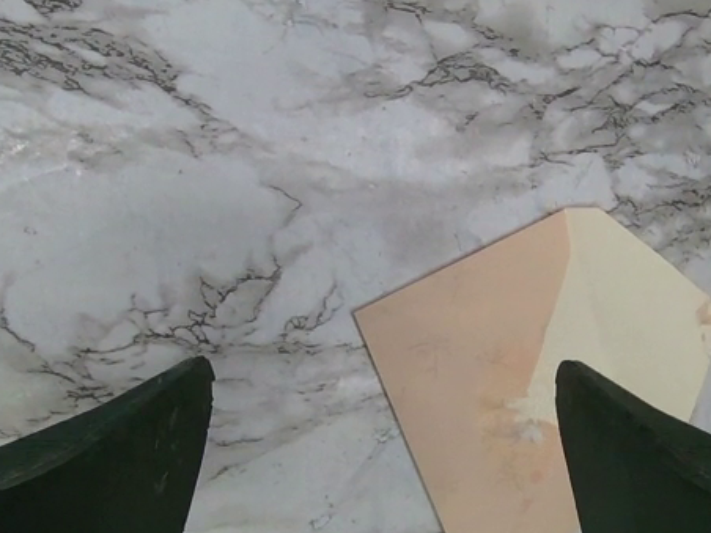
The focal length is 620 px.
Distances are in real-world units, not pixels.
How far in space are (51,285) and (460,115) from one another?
6.75 inches

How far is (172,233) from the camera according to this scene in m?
0.234

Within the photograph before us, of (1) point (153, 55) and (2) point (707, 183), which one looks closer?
(1) point (153, 55)

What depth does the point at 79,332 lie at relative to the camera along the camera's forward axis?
0.745 feet

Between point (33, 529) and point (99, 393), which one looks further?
point (99, 393)

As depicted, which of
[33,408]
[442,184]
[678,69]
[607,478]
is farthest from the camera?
[678,69]

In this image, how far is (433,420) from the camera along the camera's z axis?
0.274 m

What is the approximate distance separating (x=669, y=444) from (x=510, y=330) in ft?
0.650

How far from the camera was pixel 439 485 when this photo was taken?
10.98 inches

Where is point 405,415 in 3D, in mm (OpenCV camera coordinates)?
(22, 66, 269)

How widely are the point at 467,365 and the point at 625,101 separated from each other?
0.488 feet

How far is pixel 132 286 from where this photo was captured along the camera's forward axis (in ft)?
0.758

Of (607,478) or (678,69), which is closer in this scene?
(607,478)

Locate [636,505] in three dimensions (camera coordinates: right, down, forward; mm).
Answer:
(44, 37, 91)

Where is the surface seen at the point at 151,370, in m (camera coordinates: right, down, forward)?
(-0.076, 0.039, 0.236)

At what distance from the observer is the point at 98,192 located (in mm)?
225

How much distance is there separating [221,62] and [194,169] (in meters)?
0.040

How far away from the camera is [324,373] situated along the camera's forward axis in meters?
0.257

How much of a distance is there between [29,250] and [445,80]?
0.171m

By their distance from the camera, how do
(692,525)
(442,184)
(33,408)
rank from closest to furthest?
(692,525) → (33,408) → (442,184)

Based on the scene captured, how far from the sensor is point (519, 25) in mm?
269

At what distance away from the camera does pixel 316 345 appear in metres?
0.254

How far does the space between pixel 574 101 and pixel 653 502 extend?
0.234 meters
